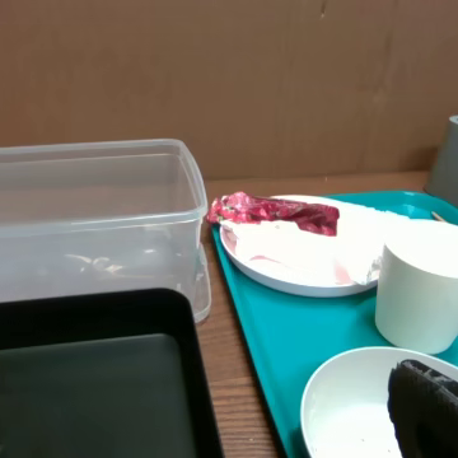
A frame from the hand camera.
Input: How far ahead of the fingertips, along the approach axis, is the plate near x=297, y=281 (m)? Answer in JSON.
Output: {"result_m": 0.236}
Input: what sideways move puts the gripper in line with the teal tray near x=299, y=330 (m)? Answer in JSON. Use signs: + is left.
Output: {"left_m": -0.087}
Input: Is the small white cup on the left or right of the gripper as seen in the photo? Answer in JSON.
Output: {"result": "right"}
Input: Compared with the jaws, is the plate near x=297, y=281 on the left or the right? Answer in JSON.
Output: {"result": "right"}
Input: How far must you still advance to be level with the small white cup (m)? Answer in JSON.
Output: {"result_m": 0.163}
